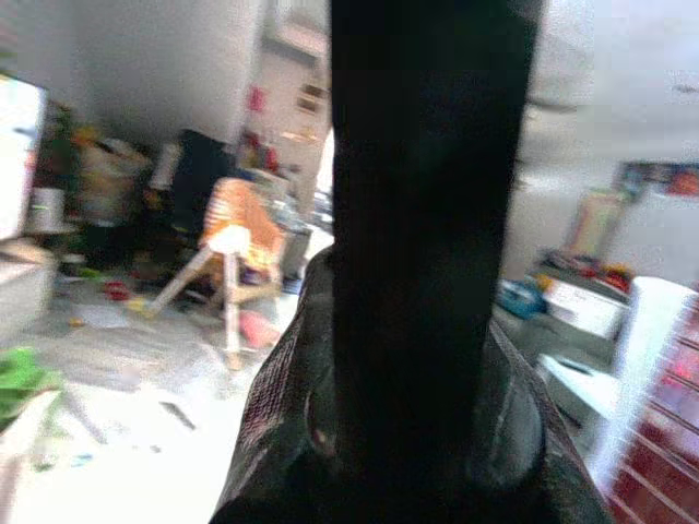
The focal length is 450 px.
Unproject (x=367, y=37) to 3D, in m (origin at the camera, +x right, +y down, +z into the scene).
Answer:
(0.001, -0.022, 0.042)

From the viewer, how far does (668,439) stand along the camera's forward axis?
584 mm

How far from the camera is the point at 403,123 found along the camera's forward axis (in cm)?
4.5

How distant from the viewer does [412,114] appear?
0.04 m

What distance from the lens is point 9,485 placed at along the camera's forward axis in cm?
81.7

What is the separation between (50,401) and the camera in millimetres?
902

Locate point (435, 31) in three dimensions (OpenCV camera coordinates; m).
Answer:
(0.008, -0.022, 0.041)

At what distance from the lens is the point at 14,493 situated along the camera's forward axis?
89.2 cm

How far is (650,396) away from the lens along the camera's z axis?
0.65 meters

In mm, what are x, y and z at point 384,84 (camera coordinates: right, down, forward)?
(3, -18, 44)

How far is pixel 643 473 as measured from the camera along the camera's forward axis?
0.60m

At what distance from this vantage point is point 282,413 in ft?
0.20
